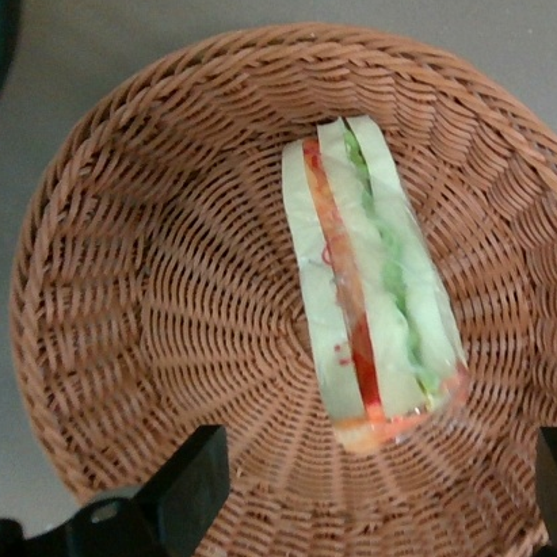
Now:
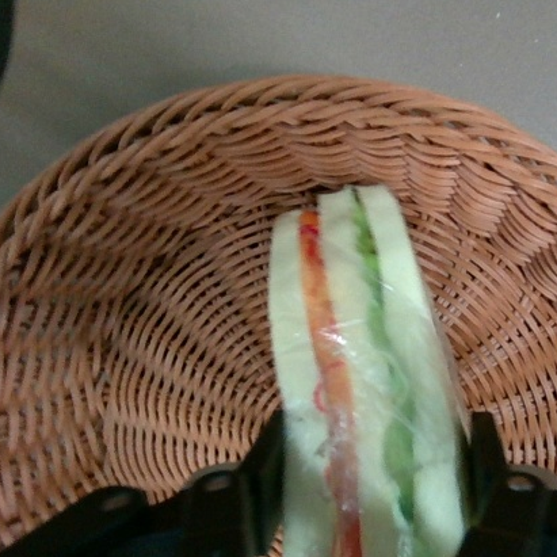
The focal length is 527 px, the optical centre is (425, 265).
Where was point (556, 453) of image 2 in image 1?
[506, 347]
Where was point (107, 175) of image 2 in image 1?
[165, 94]
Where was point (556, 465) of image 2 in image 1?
[506, 358]
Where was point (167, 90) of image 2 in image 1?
[207, 36]
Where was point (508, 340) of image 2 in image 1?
[472, 251]
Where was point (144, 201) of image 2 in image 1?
[189, 120]
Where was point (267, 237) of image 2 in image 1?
[282, 158]
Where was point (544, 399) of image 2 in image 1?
[498, 301]
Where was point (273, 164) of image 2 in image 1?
[291, 96]
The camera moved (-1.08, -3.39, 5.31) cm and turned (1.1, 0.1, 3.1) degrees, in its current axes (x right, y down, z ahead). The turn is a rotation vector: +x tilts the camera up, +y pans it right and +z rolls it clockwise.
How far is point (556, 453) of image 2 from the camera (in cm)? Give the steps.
Match in image 1: (506, 347)
Lens distortion: small
Without the rotation = (506, 347) rotated by (-1.1, -0.1, -3.1) degrees = (510, 353)
Shift in y = 353 - 453 = -100 px
Pixels from centre = 353 - 265 = 88 px
Depth = (focal length · move down - pixels from centre · move ahead) / shift = (527 · (-3.39) - 88 · 5.31) / (-100) = (-1786.53 - 467.28) / (-100) = -2253.81 / (-100) = 22.5 cm
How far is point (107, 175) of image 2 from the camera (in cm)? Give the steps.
Match in image 1: (165, 94)
Lens distortion: small
Without the rotation = (165, 94) rotated by (-1.1, -0.1, -3.1) degrees = (157, 119)
Shift in y = 119 - 175 = -56 px
Pixels from centre = 119 - 265 = -146 px
Depth = (focal length · move down - pixels from centre · move ahead) / shift = (527 · (-3.39) - (-146) · 5.31) / (-56) = (-1786.53 - (-775.26)) / (-56) = -1011.27 / (-56) = 18.1 cm
